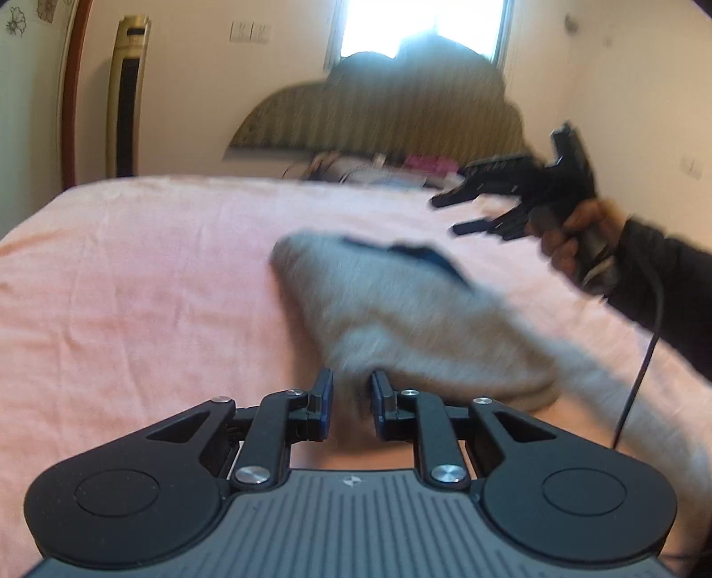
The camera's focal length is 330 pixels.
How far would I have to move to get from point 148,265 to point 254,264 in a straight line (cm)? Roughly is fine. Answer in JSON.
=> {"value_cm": 12}
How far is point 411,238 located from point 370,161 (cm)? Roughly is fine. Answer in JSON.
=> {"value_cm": 96}
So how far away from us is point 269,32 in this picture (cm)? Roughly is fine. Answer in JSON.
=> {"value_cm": 107}
